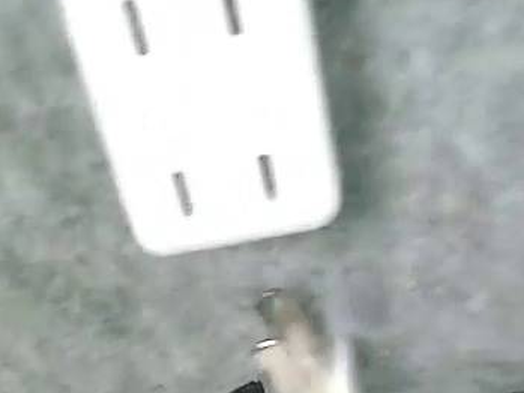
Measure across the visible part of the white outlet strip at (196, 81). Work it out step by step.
Actual size ~ 3.2 cm
Opposite edges: (92, 100), (316, 61)
Size in pixels = sqrt((316 - 92)**2 + (100 - 61)**2) = 227 px
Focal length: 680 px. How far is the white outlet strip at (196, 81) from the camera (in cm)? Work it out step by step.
Depth = focal length * actual size / size in pixels = 680 * 3.2 / 227 = 9.6 cm
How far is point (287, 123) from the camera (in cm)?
9.7
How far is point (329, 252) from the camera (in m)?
0.13
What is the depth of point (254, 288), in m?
0.13
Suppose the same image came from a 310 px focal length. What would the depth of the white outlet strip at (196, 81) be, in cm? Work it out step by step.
Depth = focal length * actual size / size in pixels = 310 * 3.2 / 227 = 4.4 cm
